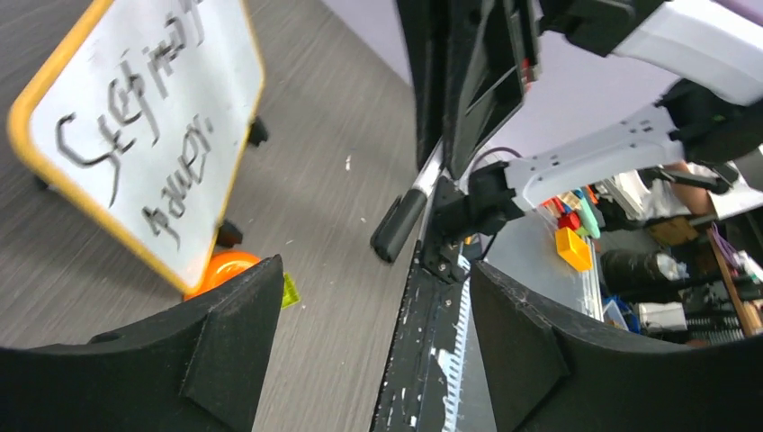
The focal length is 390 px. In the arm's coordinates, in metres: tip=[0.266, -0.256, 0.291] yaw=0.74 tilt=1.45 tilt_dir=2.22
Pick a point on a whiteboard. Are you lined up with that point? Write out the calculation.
Whiteboard: pixel (133, 110)
Where the gripper would land if lowered straight down: (185, 368)
Error right in the image: about -0.101 m
Error up in the image: about 0.126 m
Image right, in the arm's axes = (cos(yaw), sin(yaw)) = (cos(0.74), sin(0.74)) = (0.738, 0.674)
Image up, in the arm's axes = (-sin(yaw), cos(yaw)) = (-0.674, 0.738)
Move = error right * image right + error up * image up = -0.101 * (0.738, 0.674) + 0.126 * (-0.674, 0.738) = (-0.159, 0.025) m
Target = tip + move = (0.266, -0.256) + (-0.159, 0.025) = (0.107, -0.231) m
Distance to move = sqrt((-0.159)^2 + 0.025^2) = 0.161 m
Lined up (within 0.02 m)? 0.161 >= 0.02, so no
